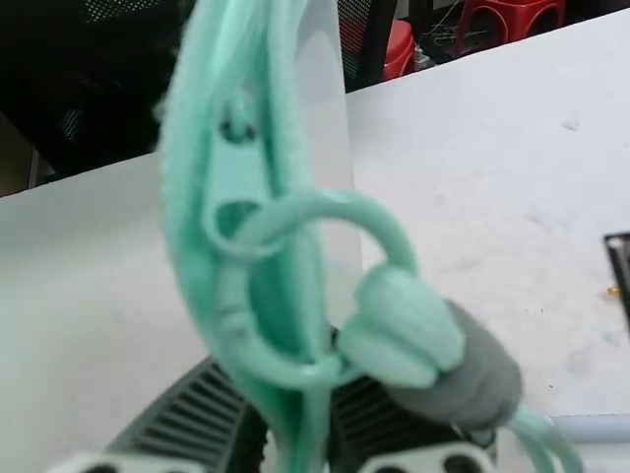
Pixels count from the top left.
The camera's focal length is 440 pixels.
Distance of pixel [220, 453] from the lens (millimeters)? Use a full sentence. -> The distance from the camera to pixel [220, 453] is 81 mm.
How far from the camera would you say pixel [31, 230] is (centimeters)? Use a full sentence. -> The distance from the camera to pixel [31, 230] is 35.6 cm.
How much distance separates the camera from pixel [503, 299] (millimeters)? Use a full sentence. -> Pixel [503, 299] appears at a camera distance of 266 mm.
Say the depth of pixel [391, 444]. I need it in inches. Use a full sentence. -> From the viewpoint of this photo, pixel [391, 444] is 3.1 in away.
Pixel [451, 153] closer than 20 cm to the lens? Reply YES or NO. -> NO
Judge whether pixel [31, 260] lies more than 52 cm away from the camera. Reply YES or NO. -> NO
